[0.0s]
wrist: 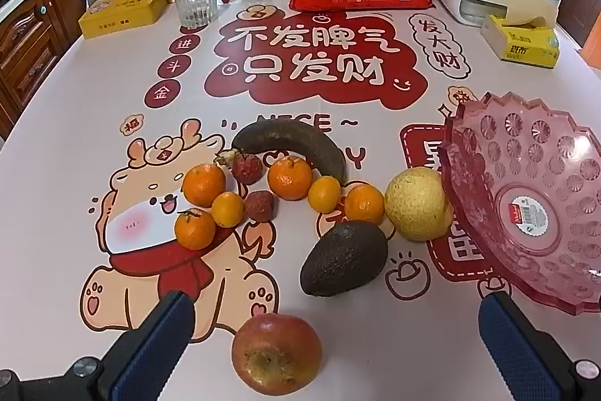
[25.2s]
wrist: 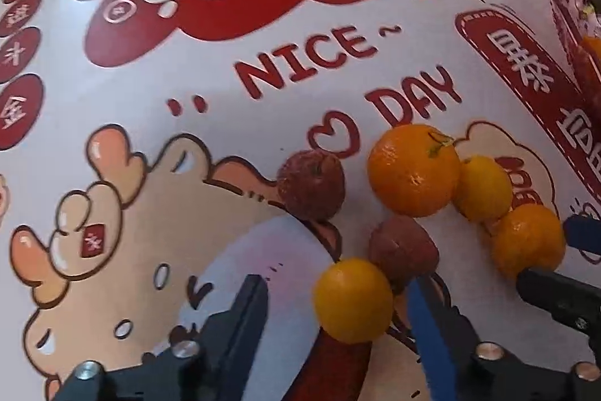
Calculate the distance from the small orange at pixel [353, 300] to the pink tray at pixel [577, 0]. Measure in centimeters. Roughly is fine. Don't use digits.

Thirty-eight centimetres

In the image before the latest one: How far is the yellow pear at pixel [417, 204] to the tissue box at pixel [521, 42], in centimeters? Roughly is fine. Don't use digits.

Forty-five centimetres

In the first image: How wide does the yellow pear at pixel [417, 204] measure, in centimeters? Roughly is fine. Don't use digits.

Six centimetres

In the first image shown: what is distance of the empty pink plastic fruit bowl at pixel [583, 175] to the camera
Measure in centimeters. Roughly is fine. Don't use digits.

Thirty-six centimetres

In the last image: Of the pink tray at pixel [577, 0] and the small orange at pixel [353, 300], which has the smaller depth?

The small orange

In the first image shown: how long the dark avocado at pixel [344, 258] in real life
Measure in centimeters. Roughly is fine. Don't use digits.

Eight centimetres

